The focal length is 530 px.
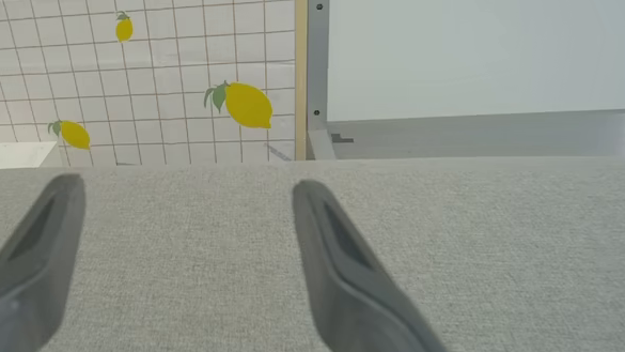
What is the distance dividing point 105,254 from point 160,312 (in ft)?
0.234

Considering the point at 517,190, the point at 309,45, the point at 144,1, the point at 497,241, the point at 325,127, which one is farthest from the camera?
the point at 325,127

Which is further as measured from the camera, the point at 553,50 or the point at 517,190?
the point at 553,50

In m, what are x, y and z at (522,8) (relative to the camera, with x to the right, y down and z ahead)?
(0.384, -0.317, 1.096)

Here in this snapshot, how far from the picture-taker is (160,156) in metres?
0.979

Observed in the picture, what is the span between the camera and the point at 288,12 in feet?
2.866

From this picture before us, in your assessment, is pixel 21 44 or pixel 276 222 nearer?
pixel 276 222

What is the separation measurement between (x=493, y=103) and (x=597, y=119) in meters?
0.215

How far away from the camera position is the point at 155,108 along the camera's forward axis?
935 mm

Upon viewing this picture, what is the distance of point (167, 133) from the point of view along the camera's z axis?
96.3 cm

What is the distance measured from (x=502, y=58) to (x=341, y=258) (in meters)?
1.141

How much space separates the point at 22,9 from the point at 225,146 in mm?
443

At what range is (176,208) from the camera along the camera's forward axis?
0.384 metres

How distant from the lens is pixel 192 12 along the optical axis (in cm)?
85.3

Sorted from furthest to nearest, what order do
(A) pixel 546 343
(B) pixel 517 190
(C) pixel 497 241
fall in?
(B) pixel 517 190, (C) pixel 497 241, (A) pixel 546 343

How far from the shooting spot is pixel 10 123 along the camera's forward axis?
36.20 inches

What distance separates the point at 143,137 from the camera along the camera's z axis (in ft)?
3.163

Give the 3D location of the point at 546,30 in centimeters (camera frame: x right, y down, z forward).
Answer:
(43.3, -27.9, 112.5)

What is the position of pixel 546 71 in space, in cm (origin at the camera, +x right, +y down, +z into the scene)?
(44.8, -21.0, 117.2)

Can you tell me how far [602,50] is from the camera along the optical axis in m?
1.160

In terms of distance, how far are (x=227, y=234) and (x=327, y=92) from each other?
0.743m

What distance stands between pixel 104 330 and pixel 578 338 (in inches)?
9.34

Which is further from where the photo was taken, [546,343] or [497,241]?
[497,241]
